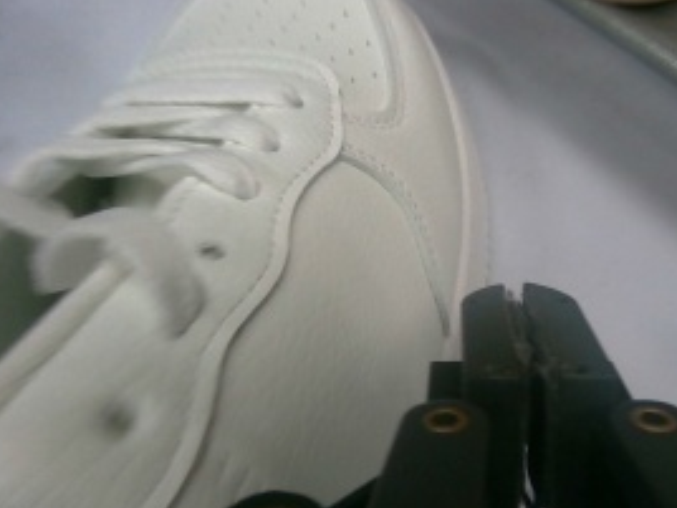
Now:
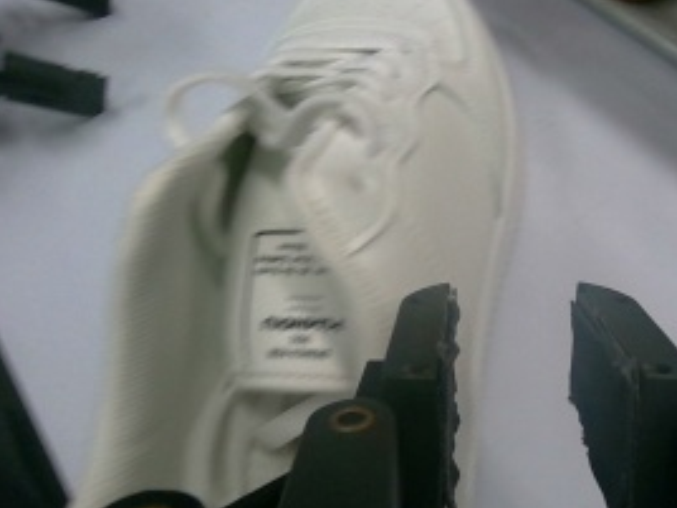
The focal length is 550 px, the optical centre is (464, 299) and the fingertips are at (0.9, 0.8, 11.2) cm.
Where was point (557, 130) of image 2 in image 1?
[532, 180]
